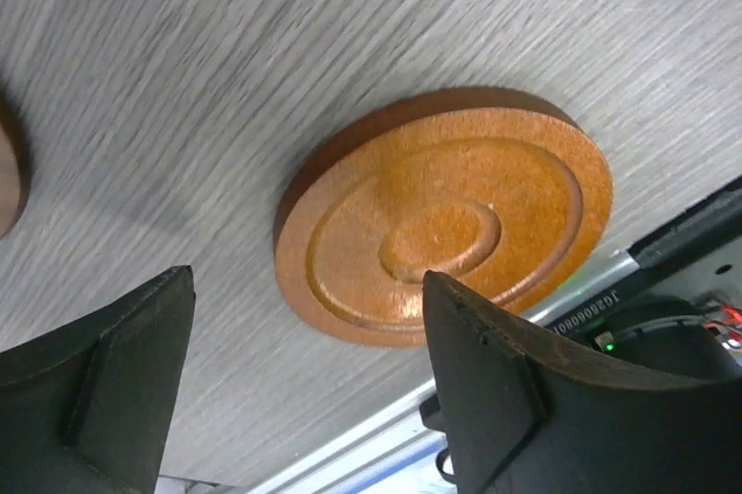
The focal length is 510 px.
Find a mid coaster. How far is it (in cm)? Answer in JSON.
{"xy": [455, 187], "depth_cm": 15.1}
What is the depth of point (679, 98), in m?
0.15
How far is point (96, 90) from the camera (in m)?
0.12
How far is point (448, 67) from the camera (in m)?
0.13
